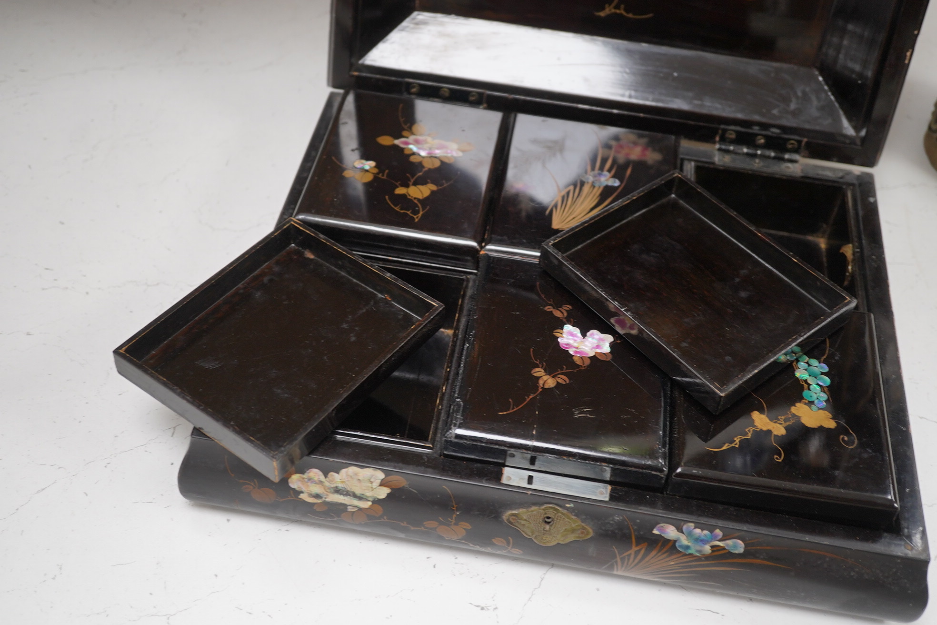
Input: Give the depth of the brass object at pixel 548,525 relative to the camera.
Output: About 21.5 inches
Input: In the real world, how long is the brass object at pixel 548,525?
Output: About 1.5 inches
